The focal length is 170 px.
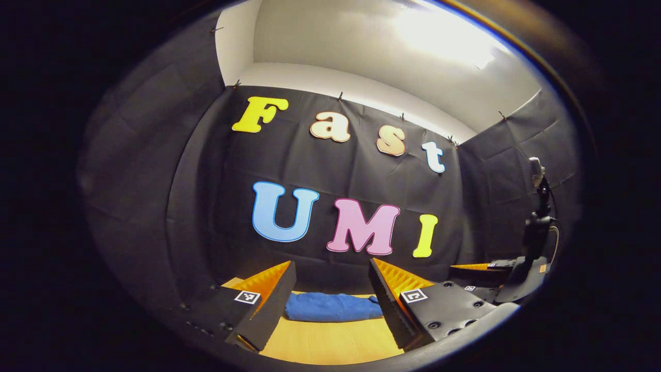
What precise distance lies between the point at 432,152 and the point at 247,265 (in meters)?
1.223

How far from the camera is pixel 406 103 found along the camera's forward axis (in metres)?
0.993

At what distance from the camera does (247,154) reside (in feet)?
2.350

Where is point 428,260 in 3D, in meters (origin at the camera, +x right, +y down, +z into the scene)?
(0.552, 0.447, 0.723)

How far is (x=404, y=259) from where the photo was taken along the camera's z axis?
2.335 feet

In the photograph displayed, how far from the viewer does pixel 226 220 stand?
66.4cm

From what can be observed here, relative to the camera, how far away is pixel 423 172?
0.805 meters

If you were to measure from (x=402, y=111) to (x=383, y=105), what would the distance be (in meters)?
0.149

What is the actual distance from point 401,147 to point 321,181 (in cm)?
49.0

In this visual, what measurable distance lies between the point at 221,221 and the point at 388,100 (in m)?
1.359

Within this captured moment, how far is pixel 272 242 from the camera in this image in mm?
677

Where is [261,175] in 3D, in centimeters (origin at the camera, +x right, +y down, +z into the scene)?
(-31.6, -7.7, 70.6)

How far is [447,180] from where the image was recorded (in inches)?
32.46

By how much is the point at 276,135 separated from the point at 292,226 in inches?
19.83

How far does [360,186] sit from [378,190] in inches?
3.72

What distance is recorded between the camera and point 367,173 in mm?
777

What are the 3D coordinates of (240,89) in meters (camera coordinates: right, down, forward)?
(-0.585, -0.751, 0.767)

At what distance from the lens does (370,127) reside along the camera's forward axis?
2.723 feet
